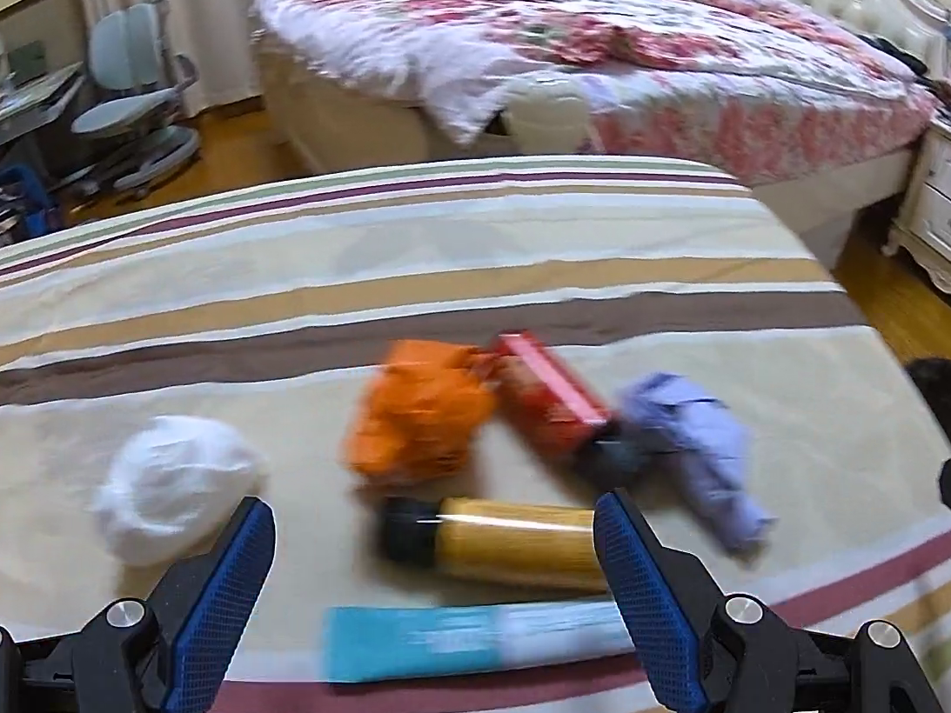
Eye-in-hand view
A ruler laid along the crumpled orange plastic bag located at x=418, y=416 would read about 5.5 cm.
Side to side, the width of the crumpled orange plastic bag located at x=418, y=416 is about 3.4 cm.
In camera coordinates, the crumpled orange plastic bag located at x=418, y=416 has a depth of 14.9 cm.
